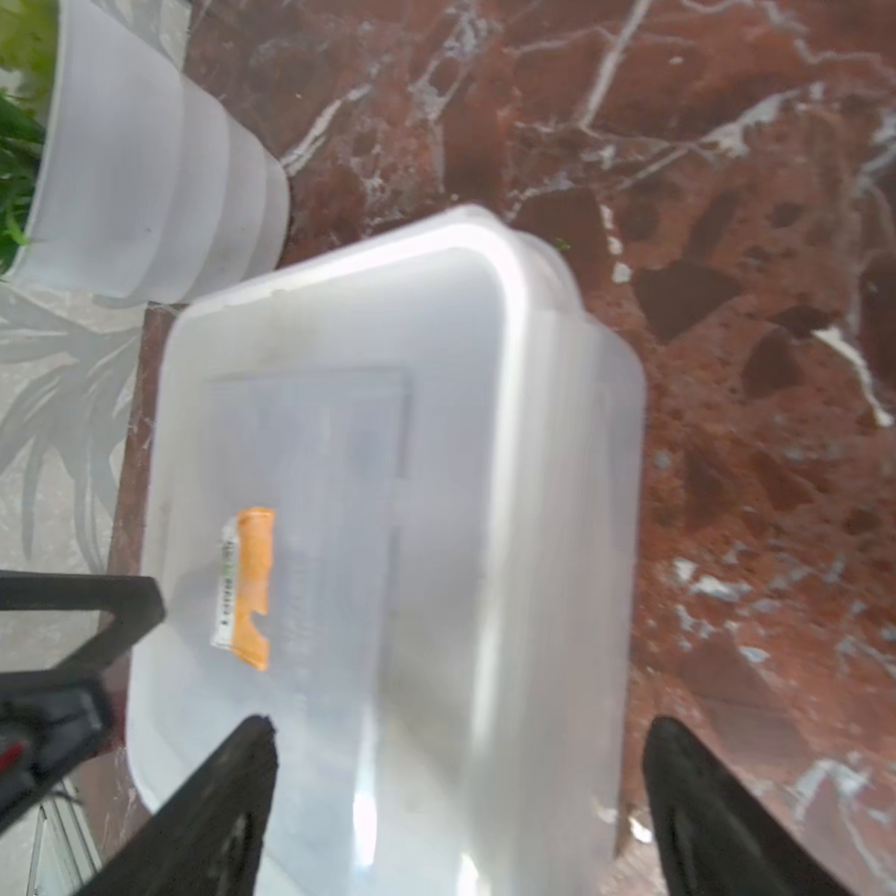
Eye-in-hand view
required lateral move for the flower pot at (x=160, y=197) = Left
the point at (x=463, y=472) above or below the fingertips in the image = Above
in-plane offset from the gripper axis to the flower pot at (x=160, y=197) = Left by 5.5 in; up by 3.2 in
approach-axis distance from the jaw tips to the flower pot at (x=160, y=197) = 7.8 in
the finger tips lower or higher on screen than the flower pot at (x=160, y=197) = Lower
